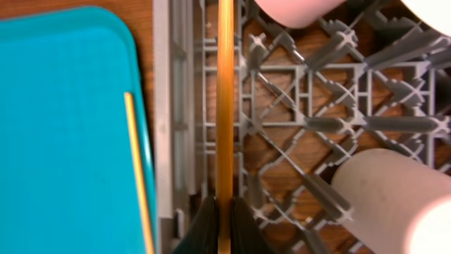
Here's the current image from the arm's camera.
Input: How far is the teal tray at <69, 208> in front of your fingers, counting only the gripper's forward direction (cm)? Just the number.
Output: 11.5
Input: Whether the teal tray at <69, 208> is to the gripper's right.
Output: No.
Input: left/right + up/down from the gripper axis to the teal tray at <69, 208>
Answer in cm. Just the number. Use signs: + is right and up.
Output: (-17.0, -11.4)
